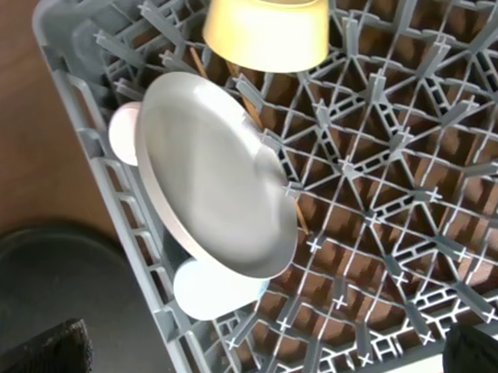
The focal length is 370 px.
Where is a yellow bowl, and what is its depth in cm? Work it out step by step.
Position in the image: (266, 34)
Edge pixels: (203, 36), (328, 36)
Apparent span = 328 − 203 = 125 px
Actual span ≈ 11.0 cm
Distance = focal length × actual span / apparent span = 370 × 11.0 / 125 = 32.6 cm
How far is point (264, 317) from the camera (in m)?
0.417
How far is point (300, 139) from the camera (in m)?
0.399
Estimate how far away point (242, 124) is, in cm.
36.8
